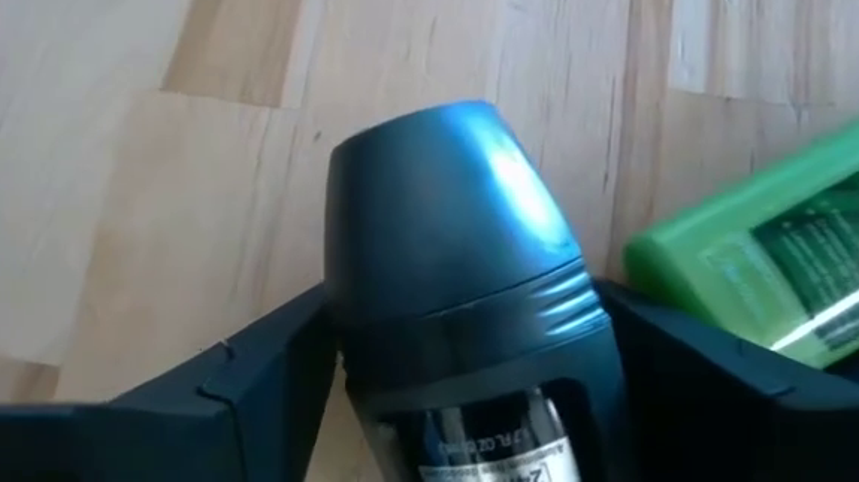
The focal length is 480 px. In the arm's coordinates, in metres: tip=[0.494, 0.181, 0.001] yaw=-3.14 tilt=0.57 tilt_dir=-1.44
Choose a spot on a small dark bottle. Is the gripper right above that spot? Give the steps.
Small dark bottle: pixel (471, 318)
Spot straight below the gripper: (473, 294)
Gap right in the image ≈ -0.001 m
Gap up in the image ≈ -0.005 m
Image right, in the arm's axes = (cos(yaw), sin(yaw)) = (cos(-3.14), sin(-3.14)) = (-1.000, -0.002)
Image up, in the arm's axes = (-sin(yaw), cos(yaw)) = (0.002, -1.000)
Move = gap right × image right + gap up × image up = -0.001 × (-1.000, -0.002) + (-0.005) × (0.002, -1.000) = (0.001, 0.005) m
New position = tip + move = (0.494, 0.181) + (0.001, 0.005) = (0.495, 0.186) m
Distance to move = √(0.001² + 0.005²) = 0.005 m
Lined up (within 0.02 m)? 0.005 < 0.02, so yes
